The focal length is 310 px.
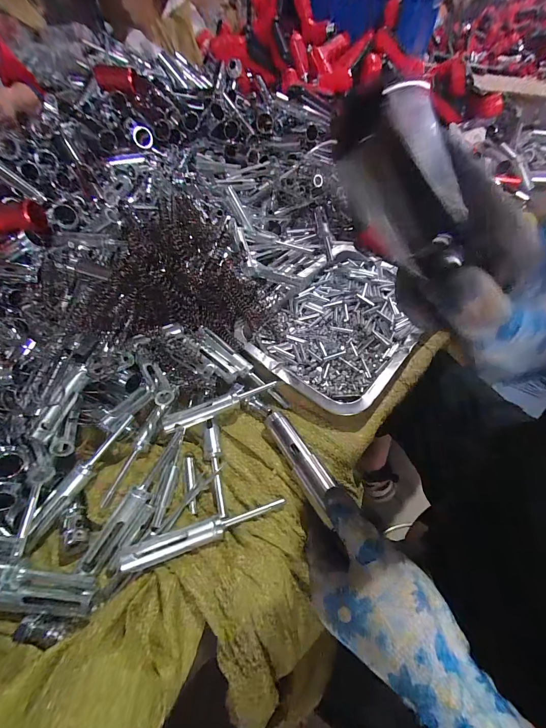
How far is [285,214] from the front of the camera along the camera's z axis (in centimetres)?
51.1

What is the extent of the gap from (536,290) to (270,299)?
0.941 ft

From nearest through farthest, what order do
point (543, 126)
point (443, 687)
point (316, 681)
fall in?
1. point (443, 687)
2. point (316, 681)
3. point (543, 126)

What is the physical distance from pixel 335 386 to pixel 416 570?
18.2 centimetres

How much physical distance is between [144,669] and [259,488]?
0.136 meters

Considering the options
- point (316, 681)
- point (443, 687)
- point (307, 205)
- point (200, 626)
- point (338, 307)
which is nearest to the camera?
point (443, 687)

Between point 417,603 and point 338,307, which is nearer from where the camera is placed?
point 417,603

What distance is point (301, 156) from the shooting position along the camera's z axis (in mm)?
605

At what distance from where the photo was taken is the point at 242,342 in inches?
13.74

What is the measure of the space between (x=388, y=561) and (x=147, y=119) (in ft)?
2.214

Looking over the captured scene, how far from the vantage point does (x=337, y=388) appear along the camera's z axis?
336 millimetres

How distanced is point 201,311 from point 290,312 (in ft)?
0.388

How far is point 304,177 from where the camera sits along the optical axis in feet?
1.760

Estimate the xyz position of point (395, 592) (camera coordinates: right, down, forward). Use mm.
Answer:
(71, 132, 179)

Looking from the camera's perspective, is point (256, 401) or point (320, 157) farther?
point (320, 157)

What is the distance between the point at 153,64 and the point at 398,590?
2.964 feet

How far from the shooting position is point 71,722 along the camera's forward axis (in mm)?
156

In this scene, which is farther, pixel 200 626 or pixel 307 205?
pixel 307 205

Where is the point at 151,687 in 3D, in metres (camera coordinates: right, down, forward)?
(-0.072, 0.192, 0.182)

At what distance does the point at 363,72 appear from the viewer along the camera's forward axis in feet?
2.116

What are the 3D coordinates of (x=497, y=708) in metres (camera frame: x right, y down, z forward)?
(0.110, 0.169, 0.150)

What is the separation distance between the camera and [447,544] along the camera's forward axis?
16.09 inches

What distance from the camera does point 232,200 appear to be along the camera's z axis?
0.433m
